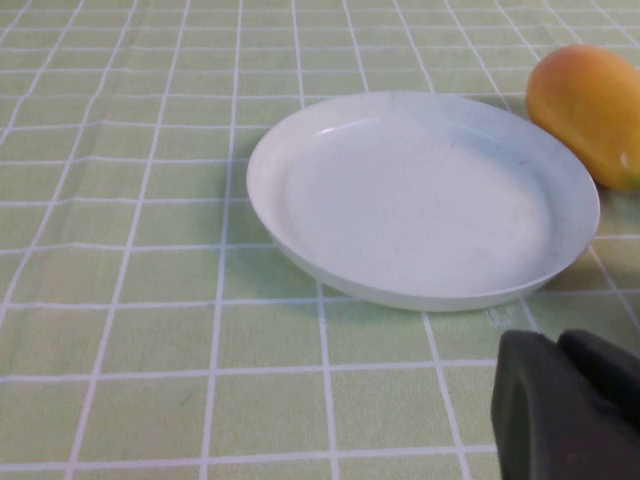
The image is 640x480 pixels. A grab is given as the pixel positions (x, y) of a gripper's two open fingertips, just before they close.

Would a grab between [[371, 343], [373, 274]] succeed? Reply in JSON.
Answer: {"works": true}

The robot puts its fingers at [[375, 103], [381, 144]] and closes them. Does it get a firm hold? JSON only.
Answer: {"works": true}

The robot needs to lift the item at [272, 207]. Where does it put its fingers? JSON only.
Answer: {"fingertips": [[498, 258], [540, 336]]}

